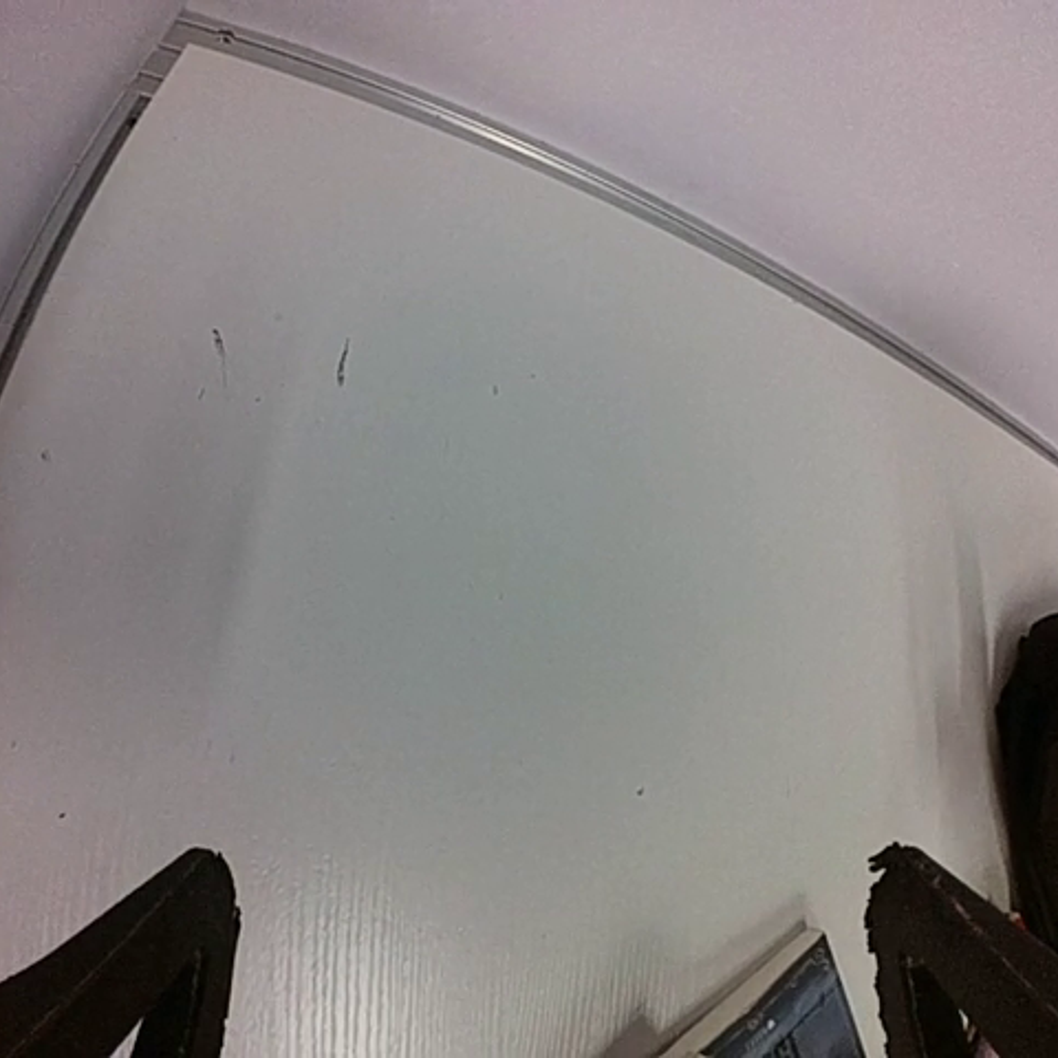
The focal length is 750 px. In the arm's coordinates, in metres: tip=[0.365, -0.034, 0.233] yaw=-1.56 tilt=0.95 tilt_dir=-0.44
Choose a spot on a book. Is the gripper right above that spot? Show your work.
Book: at (787, 1012)
Spot straight below the gripper: (273, 815)
Offset right in the picture ≈ 0.274 m
Offset up in the picture ≈ -0.120 m
Picture right, in the arm's axes = (cos(yaw), sin(yaw)) = (cos(-1.56), sin(-1.56)) = (0.011, -1.000)
Picture up, in the arm's axes = (-sin(yaw), cos(yaw)) = (1.000, 0.011)
Move = offset right × picture right + offset up × picture up = 0.274 × (0.011, -1.000) + (-0.120) × (1.000, 0.011) = (-0.117, -0.275) m
Target = tip + move = (0.365, -0.034) + (-0.117, -0.275) = (0.248, -0.309) m
Distance to move = √((-0.117)² + (-0.275)²) = 0.299 m
Lined up (within 0.02 m)? 0.299 ≥ 0.02, so no
